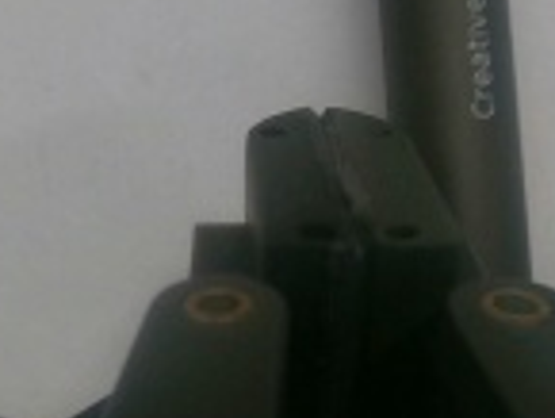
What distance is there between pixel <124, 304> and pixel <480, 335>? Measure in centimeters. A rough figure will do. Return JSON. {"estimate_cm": 6}
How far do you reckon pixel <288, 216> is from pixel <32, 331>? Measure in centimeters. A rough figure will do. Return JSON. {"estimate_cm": 5}
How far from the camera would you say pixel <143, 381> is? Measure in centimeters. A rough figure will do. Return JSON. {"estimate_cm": 7}
